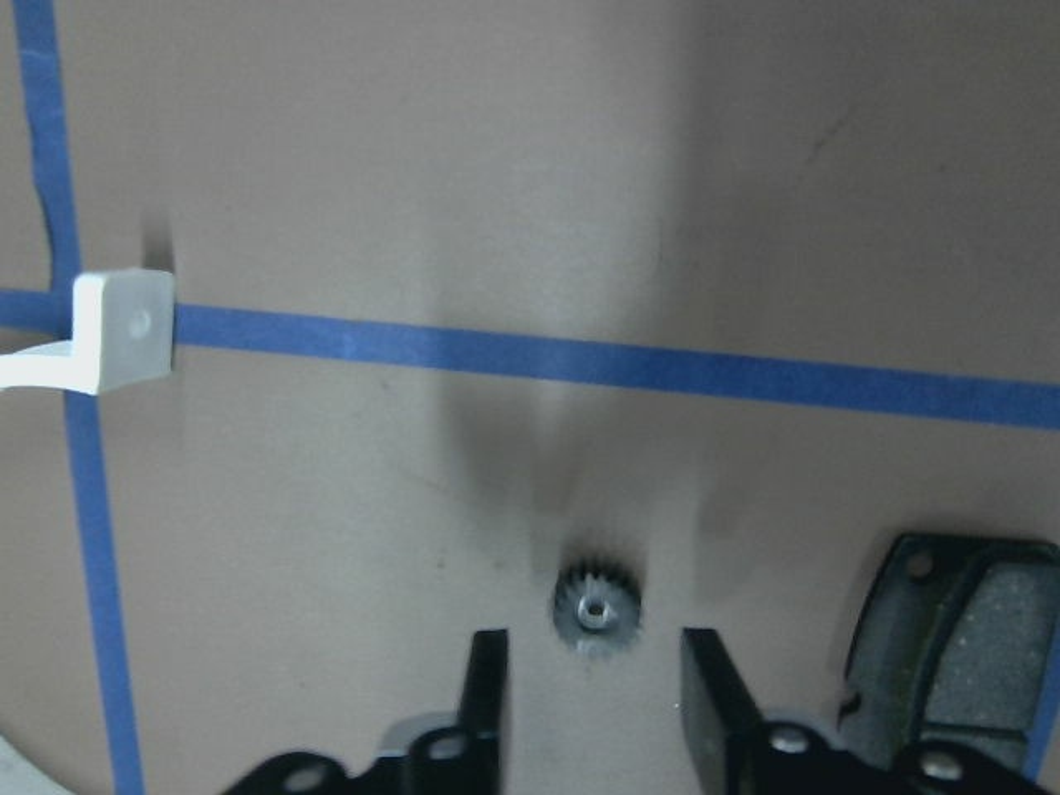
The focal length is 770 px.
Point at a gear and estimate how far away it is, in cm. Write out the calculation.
Location: (598, 595)
Edges: (597, 562), (597, 656)
Span in the image = 656 - 562 = 94 px
Physical span ≈ 2.4 cm
Depth = focal length * physical span / span in the image = 770 * 2.4 / 94 = 19.7 cm
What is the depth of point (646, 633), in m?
0.19
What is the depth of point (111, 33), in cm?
16.8
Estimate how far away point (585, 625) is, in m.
0.19
